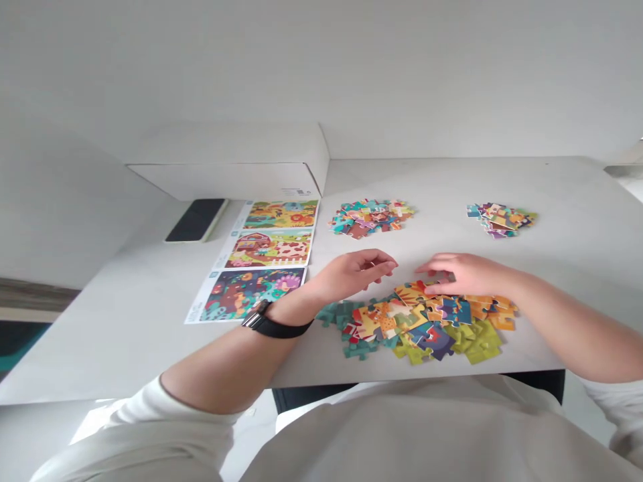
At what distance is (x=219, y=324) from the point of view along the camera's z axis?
1.390 feet

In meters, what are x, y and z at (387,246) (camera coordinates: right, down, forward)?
(0.135, 0.016, 0.422)

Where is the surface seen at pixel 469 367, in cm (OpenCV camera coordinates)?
(21.0, 25.1, 25.0)

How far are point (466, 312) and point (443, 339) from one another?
0.07 metres

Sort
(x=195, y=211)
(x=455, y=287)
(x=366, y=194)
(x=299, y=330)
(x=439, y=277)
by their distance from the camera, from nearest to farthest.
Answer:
(x=455, y=287) → (x=299, y=330) → (x=439, y=277) → (x=366, y=194) → (x=195, y=211)

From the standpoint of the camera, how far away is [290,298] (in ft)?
0.99

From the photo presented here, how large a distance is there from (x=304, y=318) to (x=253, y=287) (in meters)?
0.18

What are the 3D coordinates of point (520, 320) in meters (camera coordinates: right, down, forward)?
(0.321, 0.178, 0.259)

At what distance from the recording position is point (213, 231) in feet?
1.87

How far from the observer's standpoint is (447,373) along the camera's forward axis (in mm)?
258

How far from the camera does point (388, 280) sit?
37.1cm

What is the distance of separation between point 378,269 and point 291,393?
0.41m

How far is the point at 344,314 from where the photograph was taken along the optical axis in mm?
355

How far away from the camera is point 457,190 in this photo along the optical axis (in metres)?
0.50

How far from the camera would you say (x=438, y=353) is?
25.9 cm

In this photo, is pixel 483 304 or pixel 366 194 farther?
pixel 366 194

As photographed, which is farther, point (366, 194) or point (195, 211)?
point (195, 211)

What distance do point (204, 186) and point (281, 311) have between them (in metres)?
0.51

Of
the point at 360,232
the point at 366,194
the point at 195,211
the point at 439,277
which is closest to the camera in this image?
the point at 439,277

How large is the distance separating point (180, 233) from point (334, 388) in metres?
0.54

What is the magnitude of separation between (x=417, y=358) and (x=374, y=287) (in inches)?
6.23

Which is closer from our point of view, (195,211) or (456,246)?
(456,246)

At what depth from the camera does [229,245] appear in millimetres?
541
